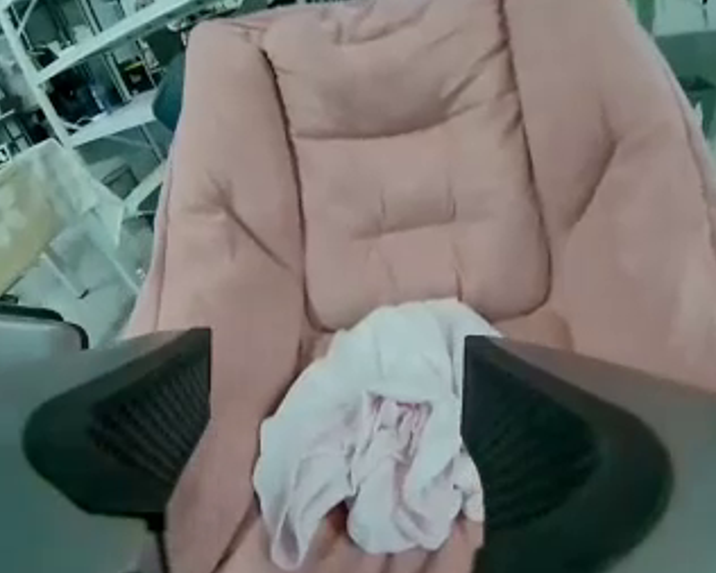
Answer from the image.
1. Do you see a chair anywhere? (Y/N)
Y.
